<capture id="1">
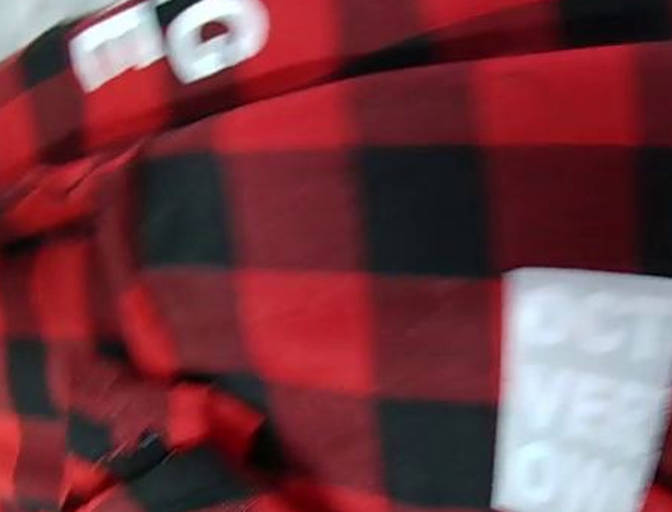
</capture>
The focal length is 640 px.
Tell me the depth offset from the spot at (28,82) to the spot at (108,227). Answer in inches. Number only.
-2.1
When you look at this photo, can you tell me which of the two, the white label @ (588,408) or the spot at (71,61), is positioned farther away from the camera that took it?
spot at (71,61)
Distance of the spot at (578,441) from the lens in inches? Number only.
6.2
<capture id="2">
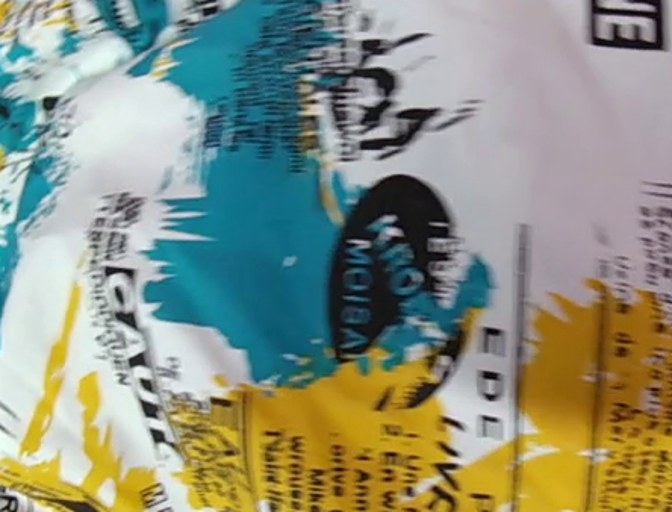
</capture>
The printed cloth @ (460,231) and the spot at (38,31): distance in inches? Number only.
5.7
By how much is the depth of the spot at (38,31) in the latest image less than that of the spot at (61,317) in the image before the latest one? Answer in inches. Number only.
2.7
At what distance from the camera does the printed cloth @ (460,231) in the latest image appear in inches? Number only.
5.7
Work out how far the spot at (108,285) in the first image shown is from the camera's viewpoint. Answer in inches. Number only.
8.8
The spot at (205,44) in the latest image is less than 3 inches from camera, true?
No.
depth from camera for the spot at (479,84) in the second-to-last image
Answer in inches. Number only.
6.0
